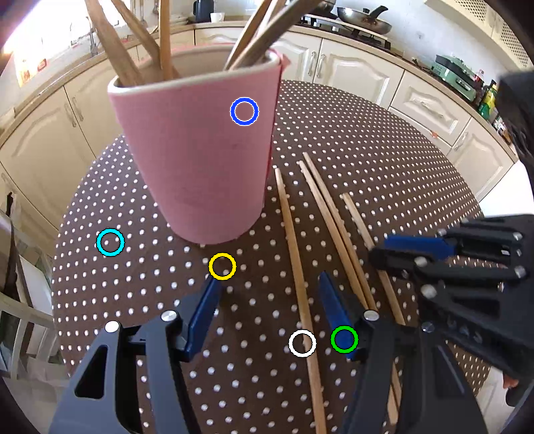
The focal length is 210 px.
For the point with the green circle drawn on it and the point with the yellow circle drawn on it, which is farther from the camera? point with the yellow circle drawn on it
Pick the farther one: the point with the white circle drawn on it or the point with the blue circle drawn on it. point with the white circle drawn on it
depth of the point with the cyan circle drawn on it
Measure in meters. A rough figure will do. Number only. 0.13
